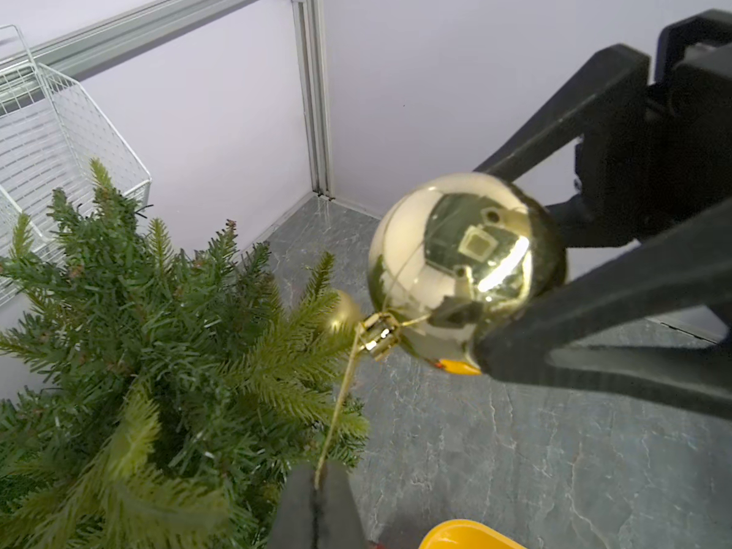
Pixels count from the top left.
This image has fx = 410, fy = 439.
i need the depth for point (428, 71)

65.6 cm.

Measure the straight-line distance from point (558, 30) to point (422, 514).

56.6 cm.

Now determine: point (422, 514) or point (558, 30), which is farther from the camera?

Point (558, 30).

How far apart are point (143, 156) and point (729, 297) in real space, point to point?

60.7 cm.

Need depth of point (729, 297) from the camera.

8.6 cm.

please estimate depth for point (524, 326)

9.9 cm.

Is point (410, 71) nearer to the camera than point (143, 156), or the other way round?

Point (143, 156).

